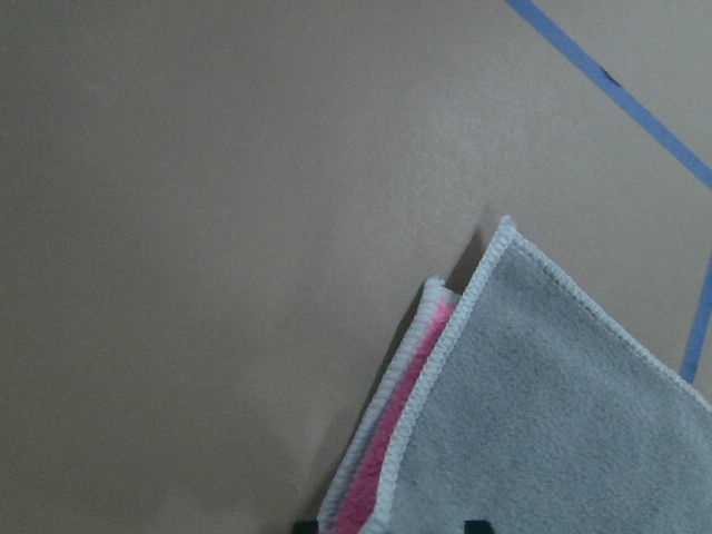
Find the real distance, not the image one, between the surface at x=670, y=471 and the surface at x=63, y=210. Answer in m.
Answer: about 0.252 m
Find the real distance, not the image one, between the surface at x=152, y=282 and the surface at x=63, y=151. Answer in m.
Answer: about 0.045 m
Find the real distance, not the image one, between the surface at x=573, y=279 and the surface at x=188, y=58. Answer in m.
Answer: about 0.170 m
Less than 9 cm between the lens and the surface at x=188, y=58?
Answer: no
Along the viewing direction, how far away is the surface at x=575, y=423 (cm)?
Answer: about 20.4 cm
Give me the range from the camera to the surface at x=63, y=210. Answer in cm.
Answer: about 14.6 cm
